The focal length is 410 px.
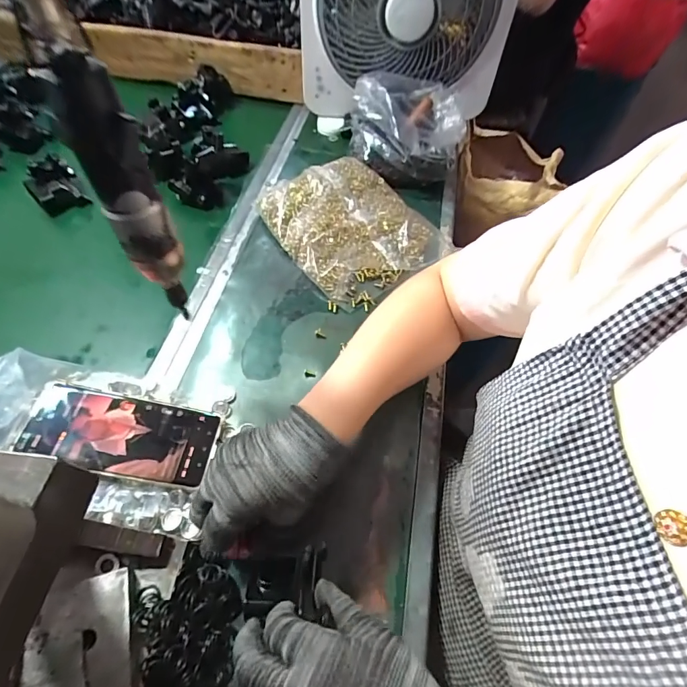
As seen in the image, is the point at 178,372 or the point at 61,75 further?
the point at 178,372

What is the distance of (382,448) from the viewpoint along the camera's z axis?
0.432m

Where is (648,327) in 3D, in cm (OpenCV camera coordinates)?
(15.0, -0.8, 20.3)

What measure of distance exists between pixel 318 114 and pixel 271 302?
452 millimetres

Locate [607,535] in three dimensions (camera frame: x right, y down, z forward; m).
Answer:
(0.130, 0.094, 0.203)

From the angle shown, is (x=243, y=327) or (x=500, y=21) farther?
(x=500, y=21)

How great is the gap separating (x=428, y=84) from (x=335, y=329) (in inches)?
17.76

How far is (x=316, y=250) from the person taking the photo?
1.830 ft

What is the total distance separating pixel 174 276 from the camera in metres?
0.331

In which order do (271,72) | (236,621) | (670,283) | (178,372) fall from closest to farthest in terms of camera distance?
(670,283)
(236,621)
(178,372)
(271,72)

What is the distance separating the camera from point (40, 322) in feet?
1.568

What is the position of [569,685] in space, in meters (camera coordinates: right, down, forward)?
(0.109, 0.165, 0.199)

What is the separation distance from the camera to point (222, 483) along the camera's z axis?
295 mm

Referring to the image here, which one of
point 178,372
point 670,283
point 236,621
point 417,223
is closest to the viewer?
point 670,283

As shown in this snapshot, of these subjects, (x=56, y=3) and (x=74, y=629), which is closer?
(x=56, y=3)

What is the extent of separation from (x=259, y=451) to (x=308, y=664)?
13.3cm

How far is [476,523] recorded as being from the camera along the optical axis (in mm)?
273

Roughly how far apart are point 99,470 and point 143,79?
86.9 centimetres

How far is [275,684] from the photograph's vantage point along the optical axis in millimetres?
245

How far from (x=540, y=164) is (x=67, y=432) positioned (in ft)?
3.202

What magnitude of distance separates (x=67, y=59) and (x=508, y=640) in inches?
15.67

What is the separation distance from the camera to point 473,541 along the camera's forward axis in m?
0.277

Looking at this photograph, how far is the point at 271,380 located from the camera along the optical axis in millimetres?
461
